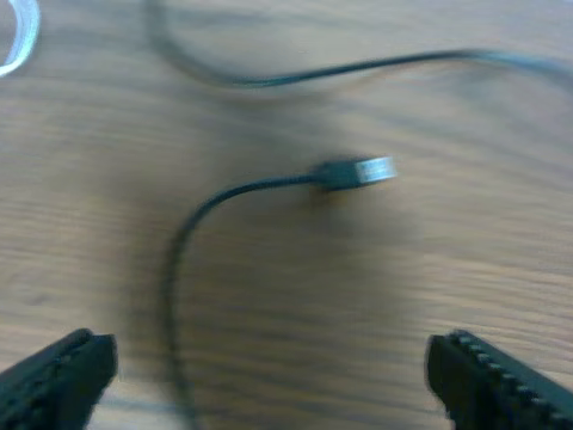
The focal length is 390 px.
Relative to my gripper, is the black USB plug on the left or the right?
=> right
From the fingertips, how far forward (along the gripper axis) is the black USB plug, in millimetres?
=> 128
